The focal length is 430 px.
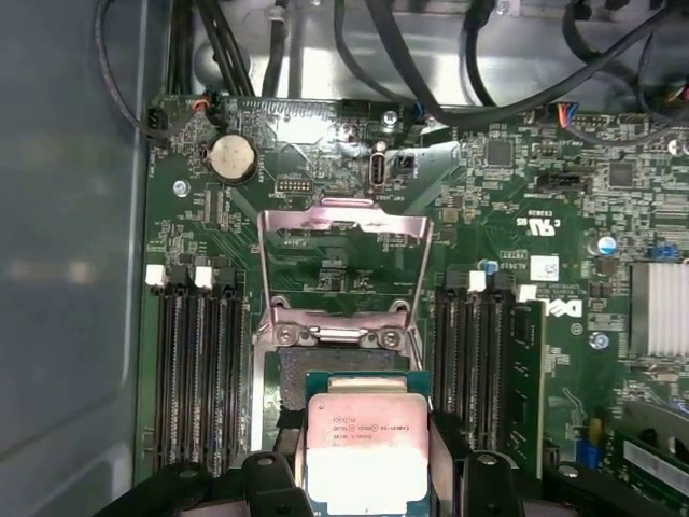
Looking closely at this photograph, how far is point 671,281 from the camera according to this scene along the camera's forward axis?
188 mm

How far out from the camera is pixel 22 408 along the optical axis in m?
0.126

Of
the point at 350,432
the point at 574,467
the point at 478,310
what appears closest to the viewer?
the point at 574,467

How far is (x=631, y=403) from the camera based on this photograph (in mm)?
171

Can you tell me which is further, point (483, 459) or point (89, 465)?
point (89, 465)

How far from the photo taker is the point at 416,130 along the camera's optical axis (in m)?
0.198

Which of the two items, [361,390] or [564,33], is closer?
[361,390]

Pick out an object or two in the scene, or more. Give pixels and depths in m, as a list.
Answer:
- finned heat sink (659, 307): 0.186 m
- motherboard (463, 215): 0.198 m
- socket (318, 361): 0.190 m
- coin cell battery (231, 158): 0.191 m

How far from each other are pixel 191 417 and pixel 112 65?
0.151 metres

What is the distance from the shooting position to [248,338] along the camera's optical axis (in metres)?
0.194

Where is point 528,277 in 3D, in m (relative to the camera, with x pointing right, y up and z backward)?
(0.086, -0.006, -0.198)

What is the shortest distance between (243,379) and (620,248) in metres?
0.185

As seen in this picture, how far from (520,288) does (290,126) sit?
125 millimetres

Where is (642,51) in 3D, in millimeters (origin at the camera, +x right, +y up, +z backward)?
(141, 101, -198)

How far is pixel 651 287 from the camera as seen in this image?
0.187 meters

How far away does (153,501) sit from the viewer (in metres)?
0.093

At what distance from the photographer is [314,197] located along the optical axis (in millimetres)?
198

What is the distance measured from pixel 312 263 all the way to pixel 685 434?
0.500 ft
